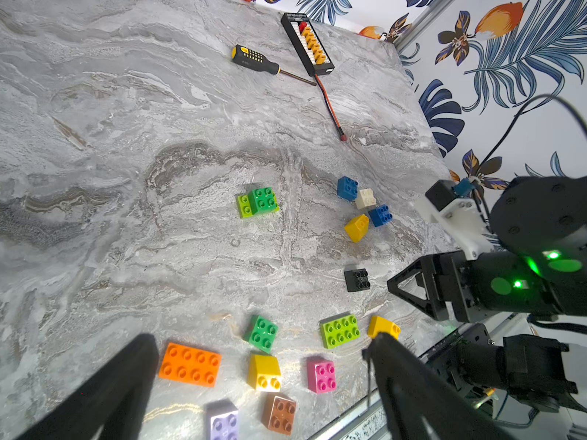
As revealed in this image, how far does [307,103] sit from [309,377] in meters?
0.448

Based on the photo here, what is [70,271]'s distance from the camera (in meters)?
0.239

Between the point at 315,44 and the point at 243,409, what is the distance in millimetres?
630

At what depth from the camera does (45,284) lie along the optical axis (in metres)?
0.226

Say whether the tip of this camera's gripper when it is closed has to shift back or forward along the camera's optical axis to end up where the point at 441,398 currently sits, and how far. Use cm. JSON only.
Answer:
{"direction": "back", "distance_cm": 2.5}

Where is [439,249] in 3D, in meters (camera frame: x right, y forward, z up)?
(0.316, 0.586, -0.058)

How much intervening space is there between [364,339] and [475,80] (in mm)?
693

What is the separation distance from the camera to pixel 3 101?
9.43 inches

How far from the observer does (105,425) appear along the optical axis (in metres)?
0.070

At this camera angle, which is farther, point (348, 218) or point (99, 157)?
point (348, 218)

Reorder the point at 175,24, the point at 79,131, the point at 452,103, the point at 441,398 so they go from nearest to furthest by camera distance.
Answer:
the point at 441,398
the point at 79,131
the point at 175,24
the point at 452,103

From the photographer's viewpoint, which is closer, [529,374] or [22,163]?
[22,163]

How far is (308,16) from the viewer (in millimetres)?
604

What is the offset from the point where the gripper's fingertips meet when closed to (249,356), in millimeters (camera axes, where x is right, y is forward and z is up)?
(-47, 220, -116)

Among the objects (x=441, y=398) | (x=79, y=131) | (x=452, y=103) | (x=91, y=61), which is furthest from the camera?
(x=452, y=103)

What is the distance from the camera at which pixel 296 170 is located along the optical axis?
438mm

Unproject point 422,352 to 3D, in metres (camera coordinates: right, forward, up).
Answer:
(0.223, 0.476, -0.217)

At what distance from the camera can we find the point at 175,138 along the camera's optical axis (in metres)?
0.335

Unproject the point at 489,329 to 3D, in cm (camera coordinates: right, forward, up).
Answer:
(41.2, 58.9, -21.7)

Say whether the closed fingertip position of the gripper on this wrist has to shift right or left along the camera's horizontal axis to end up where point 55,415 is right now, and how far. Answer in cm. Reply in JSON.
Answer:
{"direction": "left", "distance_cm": 4.5}

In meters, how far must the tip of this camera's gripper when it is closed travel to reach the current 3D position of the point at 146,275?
0.243

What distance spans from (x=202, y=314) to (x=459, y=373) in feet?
1.537

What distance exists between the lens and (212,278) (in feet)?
1.036

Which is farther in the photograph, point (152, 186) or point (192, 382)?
point (152, 186)

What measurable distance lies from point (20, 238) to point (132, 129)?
0.557 feet

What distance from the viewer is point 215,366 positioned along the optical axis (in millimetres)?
282

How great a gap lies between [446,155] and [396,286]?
555 mm
